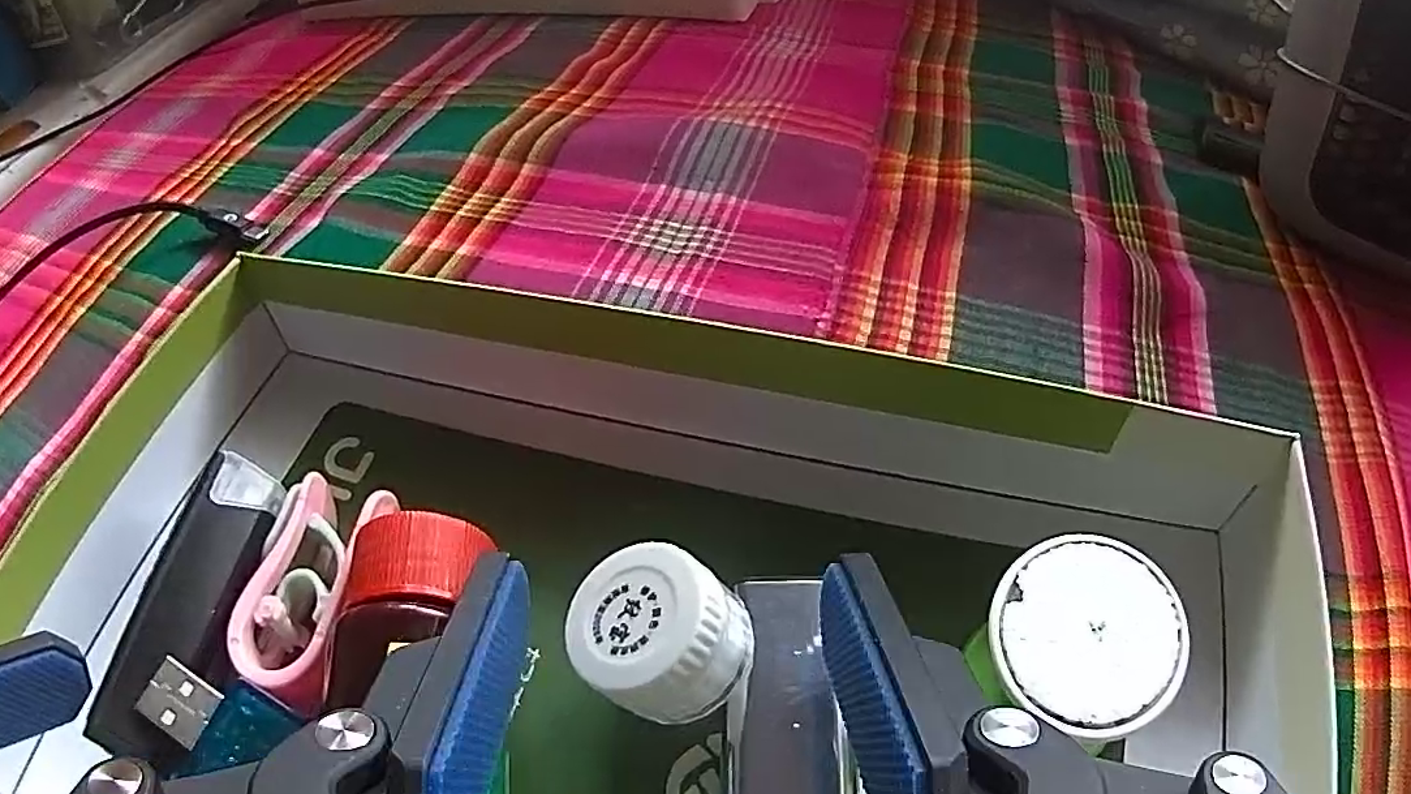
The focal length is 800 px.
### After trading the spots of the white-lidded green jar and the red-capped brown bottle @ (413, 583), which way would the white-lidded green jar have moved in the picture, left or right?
left

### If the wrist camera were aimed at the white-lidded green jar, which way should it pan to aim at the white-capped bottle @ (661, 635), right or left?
left

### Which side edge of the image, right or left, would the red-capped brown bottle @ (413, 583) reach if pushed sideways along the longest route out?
right

